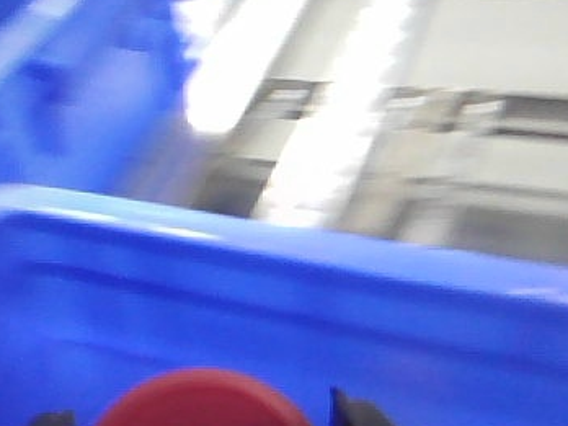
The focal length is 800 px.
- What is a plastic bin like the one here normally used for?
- storing or carrying items
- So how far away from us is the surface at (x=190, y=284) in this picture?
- approximately 0.295 m
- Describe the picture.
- A blurry close view shows the inside wall of a blue plastic bin with a round red object at the bottom, and another blue bin and pale, metallic-looking structures beyond it.
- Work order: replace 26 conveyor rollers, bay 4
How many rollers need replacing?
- 26 rollers
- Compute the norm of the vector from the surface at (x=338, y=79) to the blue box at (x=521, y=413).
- approximately 0.432 m
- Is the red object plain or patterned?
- plain, as far as visible
